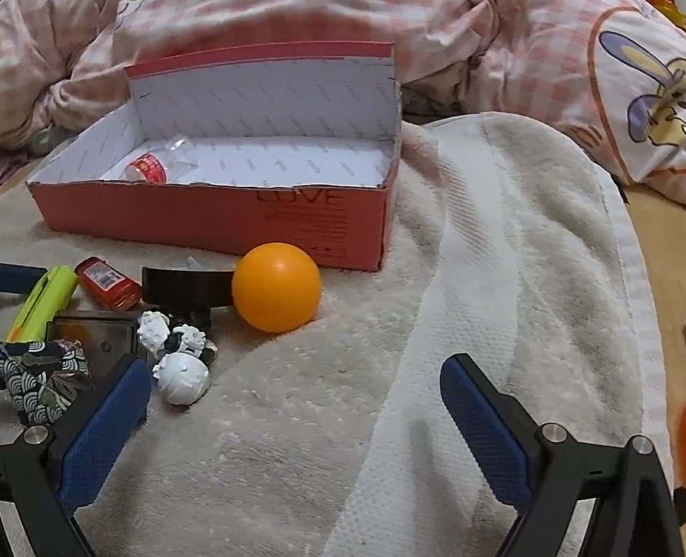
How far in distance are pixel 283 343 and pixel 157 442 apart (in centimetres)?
6.7

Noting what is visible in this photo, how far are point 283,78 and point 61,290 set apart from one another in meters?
0.247

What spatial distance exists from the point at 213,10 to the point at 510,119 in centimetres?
29.5

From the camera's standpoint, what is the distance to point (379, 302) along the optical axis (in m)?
0.168

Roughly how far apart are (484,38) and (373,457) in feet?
1.418

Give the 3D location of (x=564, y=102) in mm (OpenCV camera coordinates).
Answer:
(229, -168, 283)

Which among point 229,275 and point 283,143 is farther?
point 283,143

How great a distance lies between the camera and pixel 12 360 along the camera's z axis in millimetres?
93

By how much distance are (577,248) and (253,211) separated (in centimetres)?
20.0

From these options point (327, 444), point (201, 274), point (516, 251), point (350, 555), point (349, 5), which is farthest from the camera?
point (349, 5)

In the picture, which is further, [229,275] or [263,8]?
[263,8]

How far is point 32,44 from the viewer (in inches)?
11.64

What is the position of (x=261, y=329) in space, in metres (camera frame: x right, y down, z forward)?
(-0.035, 0.022, 0.153)

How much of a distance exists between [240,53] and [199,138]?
0.106 meters

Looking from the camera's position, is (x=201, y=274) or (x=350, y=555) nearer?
(x=350, y=555)

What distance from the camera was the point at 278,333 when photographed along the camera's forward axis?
15.5 centimetres

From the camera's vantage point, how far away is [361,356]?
147 millimetres

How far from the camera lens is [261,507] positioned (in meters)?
0.105

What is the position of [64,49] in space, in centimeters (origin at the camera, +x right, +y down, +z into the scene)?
(-42.0, -35.2, 35.2)

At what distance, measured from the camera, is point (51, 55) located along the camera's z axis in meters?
0.337

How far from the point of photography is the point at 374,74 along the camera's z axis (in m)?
0.265

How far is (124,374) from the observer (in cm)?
8.9

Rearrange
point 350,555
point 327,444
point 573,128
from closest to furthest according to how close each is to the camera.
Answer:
point 350,555 → point 327,444 → point 573,128
